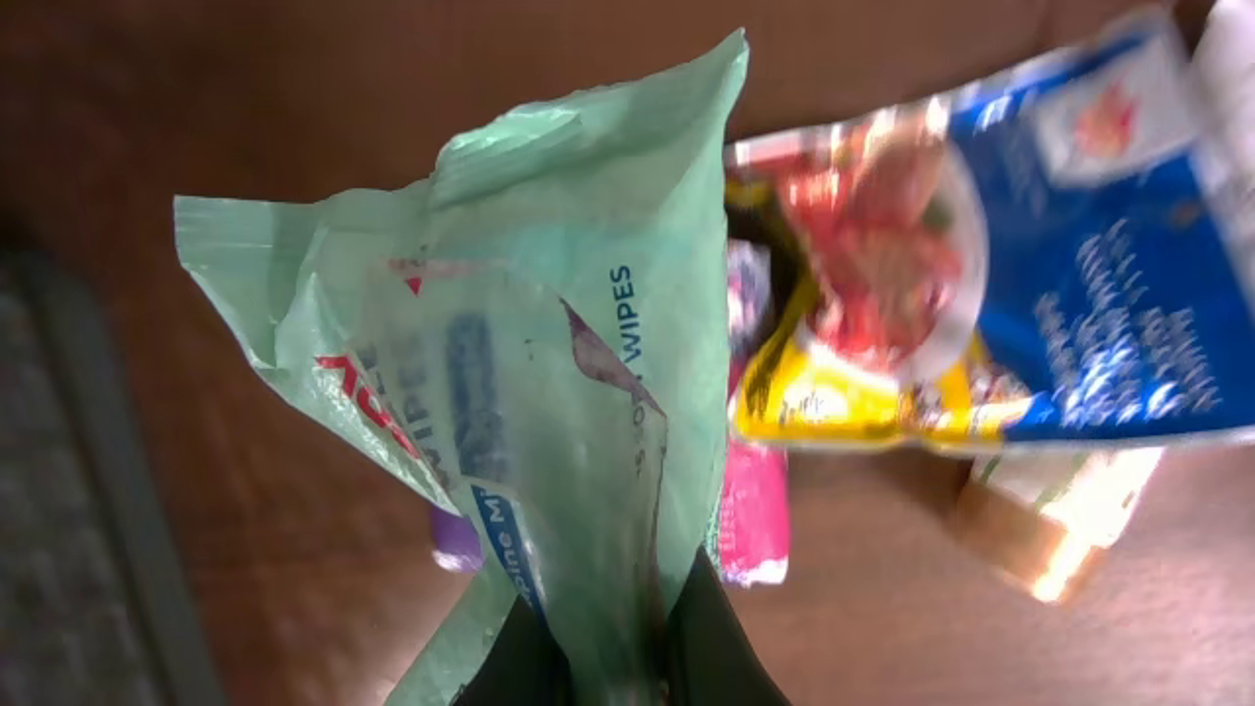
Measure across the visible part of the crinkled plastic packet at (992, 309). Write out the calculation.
Real span ≈ 13.0 cm
Endpoints: (979, 81), (1000, 445)
Span in the image = sqrt((1000 - 979)^2 + (445 - 81)^2) = 365 px
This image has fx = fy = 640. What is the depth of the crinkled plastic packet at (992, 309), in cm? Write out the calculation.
Depth = focal length * real span / span in the image = 640 * 13.0 / 365 = 22.8 cm
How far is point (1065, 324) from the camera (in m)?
0.202
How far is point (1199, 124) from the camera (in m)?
0.192
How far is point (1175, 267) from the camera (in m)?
0.192
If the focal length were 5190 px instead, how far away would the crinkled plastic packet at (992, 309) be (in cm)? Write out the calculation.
Depth = focal length * real span / span in the image = 5190 * 13.0 / 365 = 184.8 cm
